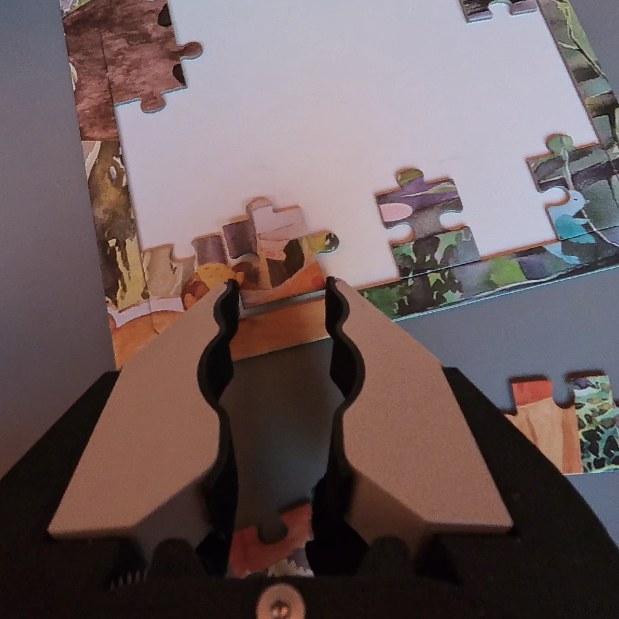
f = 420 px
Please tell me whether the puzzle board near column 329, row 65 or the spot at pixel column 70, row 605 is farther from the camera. The puzzle board near column 329, row 65, I'd say.
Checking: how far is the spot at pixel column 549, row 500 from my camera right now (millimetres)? The camera is 68 mm from the spot at pixel column 549, row 500.
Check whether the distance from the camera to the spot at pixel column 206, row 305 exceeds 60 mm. yep
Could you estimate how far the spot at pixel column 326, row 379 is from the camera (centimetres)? 15.0 cm or so.
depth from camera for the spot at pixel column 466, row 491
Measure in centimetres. 6.9 cm from the camera.
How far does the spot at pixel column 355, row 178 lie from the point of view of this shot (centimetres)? That's 16.8 cm.
